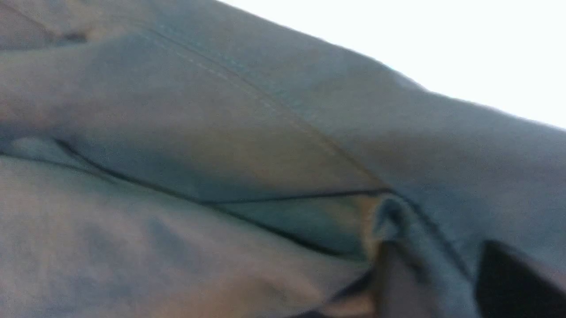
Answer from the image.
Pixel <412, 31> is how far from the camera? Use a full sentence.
Seen from the camera, pixel <412, 31> lies at a depth of 15.3 cm.
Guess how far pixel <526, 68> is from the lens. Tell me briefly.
The depth at pixel <526, 68> is 14.8 cm.
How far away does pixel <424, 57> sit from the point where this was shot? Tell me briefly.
From the lens, pixel <424, 57> is about 15.3 cm away.
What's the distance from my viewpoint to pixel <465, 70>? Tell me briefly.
Pixel <465, 70> is at a depth of 15.1 cm.
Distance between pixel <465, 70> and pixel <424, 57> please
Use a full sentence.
The real-world distance between pixel <465, 70> and pixel <424, 57> is approximately 1.6 cm.
